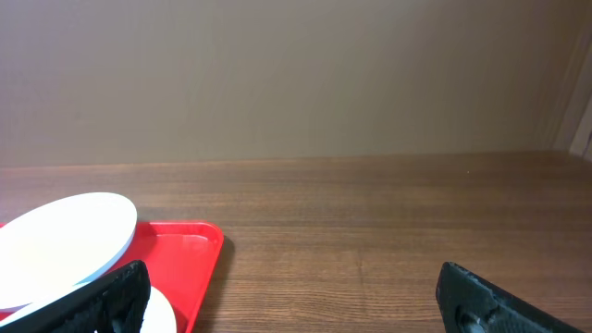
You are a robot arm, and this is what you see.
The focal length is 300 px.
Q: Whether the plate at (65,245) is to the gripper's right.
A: No.
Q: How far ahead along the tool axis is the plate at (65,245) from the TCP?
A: Still 23.8 cm.
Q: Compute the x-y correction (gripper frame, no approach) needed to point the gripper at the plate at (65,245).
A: Shift 30.2 cm left and 18.7 cm down.
